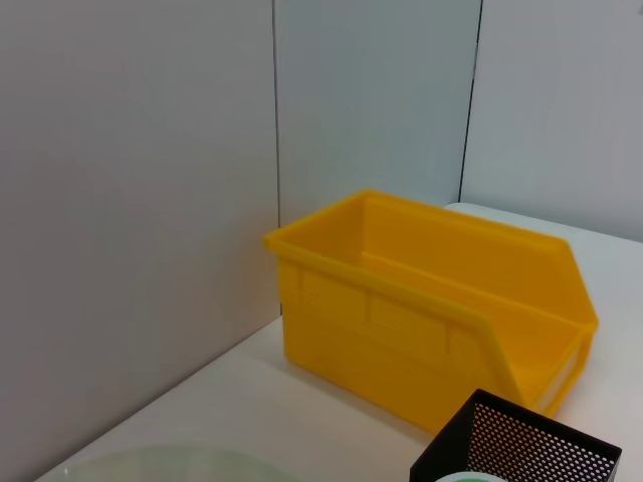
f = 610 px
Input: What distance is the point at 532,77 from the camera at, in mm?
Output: That's 771 mm.
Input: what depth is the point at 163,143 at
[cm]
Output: Close to 42.0 cm.
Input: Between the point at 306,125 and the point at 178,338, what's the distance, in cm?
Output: It comes to 21.7 cm.
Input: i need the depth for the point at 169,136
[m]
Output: 0.422 m or so.
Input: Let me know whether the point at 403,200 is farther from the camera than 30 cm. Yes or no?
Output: Yes.
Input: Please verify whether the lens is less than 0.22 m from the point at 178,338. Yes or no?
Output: No.
